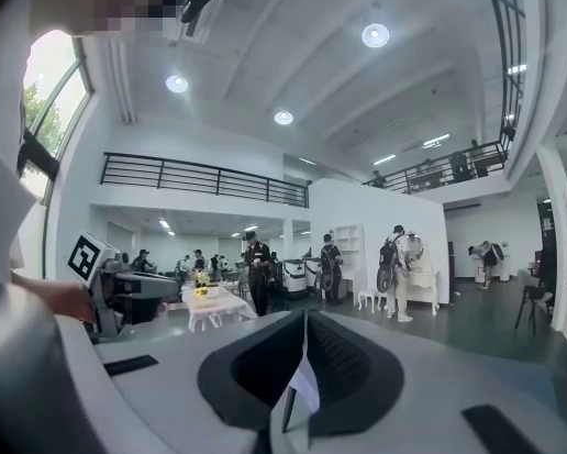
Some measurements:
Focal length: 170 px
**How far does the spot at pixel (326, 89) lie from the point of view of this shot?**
I'd say 4.19 meters.

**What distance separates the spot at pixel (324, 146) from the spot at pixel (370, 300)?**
They're about 6.15 meters apart.

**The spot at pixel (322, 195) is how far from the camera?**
Looks like 5.07 meters.

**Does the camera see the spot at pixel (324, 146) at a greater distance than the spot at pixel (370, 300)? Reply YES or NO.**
YES

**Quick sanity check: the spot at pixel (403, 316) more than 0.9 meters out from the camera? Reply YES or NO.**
YES

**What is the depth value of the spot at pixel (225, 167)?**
I'd say 4.61 meters.

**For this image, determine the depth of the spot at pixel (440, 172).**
It's 3.44 meters away.

